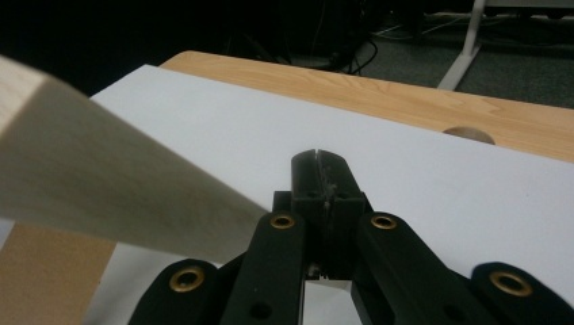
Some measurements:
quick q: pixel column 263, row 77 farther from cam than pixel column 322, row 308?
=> yes
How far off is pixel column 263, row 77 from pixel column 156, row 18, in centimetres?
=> That's roughly 84cm.
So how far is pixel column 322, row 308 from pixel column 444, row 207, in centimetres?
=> About 12cm apart.
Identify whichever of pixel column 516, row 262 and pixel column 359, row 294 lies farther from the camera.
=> Pixel column 516, row 262, I'd say.
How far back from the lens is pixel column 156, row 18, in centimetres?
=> Looks like 106cm.
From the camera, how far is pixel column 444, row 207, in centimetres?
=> Estimated at 23cm.
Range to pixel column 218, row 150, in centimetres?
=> Approximately 33cm.
